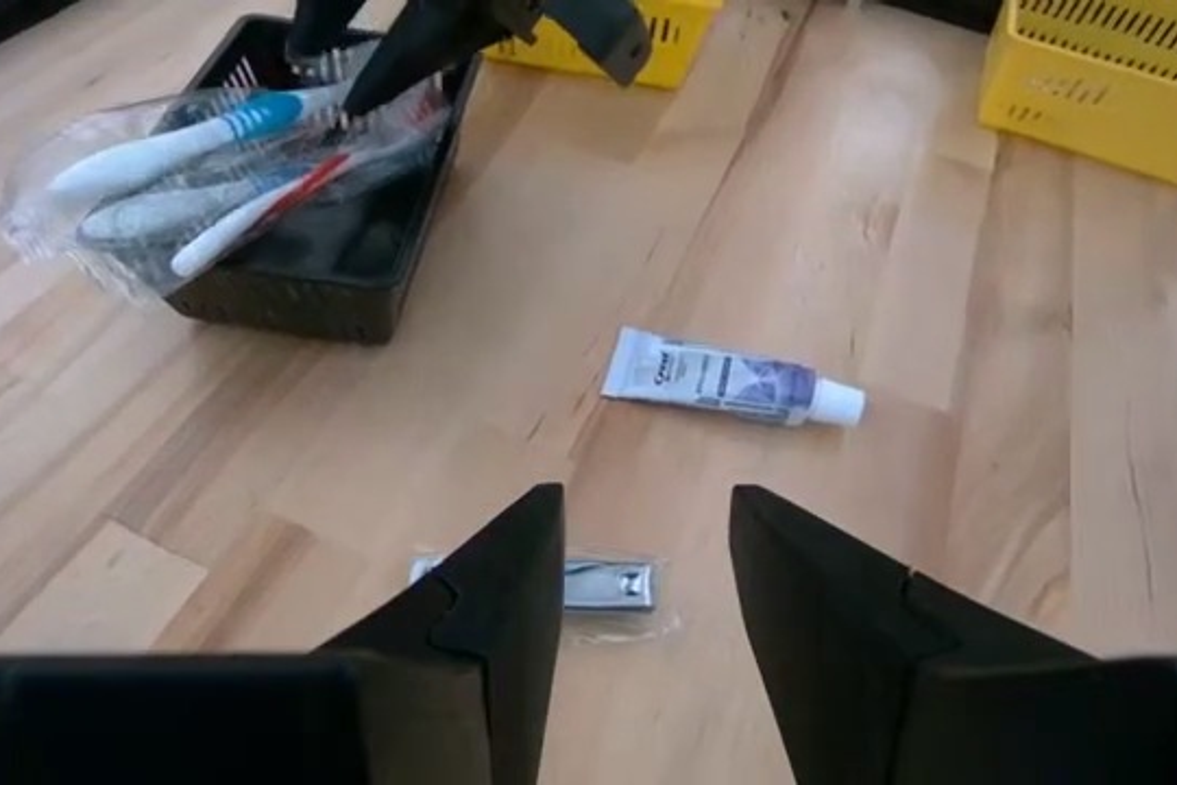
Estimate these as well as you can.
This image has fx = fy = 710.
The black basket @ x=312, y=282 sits 24 cm from the camera.
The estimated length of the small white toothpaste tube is 10 cm.
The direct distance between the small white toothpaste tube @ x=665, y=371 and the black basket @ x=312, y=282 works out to 14 cm.
